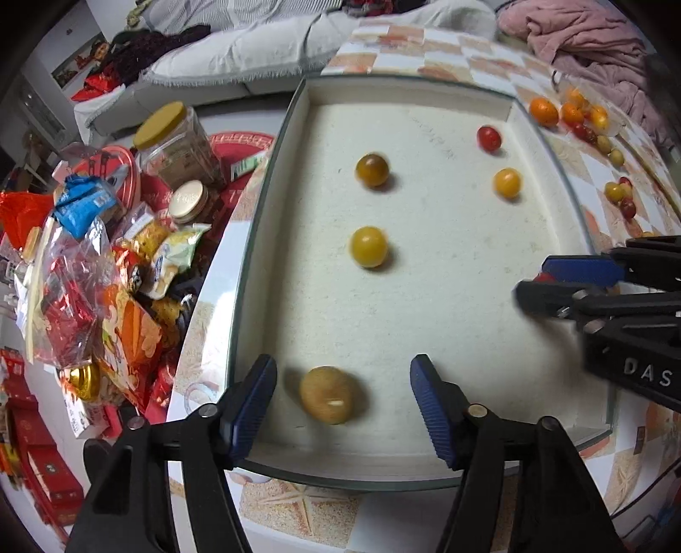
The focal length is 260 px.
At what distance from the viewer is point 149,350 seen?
0.239 metres

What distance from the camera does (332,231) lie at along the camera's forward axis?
15.9 centimetres

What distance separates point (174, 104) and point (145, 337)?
383 mm

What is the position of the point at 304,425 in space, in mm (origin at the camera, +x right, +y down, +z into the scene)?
(-20, 71, 125)

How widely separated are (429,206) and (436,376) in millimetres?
111

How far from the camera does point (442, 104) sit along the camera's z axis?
195 mm

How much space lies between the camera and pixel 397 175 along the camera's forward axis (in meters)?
0.169

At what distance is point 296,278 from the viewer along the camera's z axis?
0.495ft

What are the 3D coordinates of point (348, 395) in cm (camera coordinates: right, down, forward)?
(0.3, 4.7, 11.1)

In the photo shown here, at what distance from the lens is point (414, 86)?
18.2 cm

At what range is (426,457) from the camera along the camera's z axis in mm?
113

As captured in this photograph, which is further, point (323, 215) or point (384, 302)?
point (323, 215)

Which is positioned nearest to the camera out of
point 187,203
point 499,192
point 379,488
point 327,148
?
point 379,488

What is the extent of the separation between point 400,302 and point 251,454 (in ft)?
0.359

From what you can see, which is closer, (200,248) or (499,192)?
(499,192)

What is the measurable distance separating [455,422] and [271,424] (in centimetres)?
9.8

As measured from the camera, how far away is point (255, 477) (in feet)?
0.376

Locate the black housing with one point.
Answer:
(647, 374)
